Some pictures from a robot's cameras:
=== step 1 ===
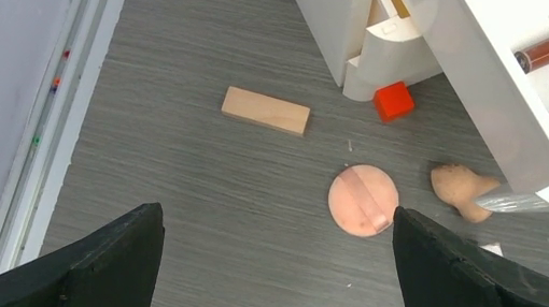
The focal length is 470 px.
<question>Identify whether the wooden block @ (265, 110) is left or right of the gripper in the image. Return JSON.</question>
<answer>{"answer": "left"}</answer>
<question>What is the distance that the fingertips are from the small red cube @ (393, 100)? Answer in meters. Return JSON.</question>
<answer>{"answer_m": 0.267}</answer>
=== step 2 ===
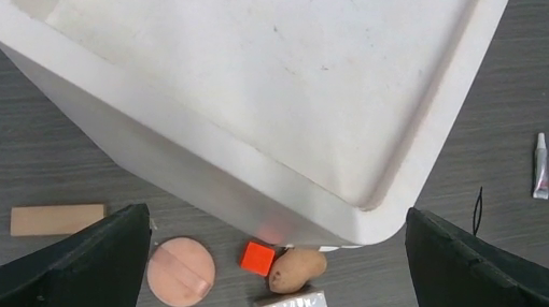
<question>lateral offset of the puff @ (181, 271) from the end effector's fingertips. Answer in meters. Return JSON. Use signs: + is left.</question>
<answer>{"left_m": 0.088}</answer>
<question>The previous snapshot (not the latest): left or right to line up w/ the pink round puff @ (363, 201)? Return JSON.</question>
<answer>{"answer": "right"}</answer>
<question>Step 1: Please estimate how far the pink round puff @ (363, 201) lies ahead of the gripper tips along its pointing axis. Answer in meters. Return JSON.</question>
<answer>{"answer_m": 0.140}</answer>
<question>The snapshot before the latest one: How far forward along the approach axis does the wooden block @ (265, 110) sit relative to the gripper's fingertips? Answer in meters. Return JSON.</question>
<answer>{"answer_m": 0.212}</answer>
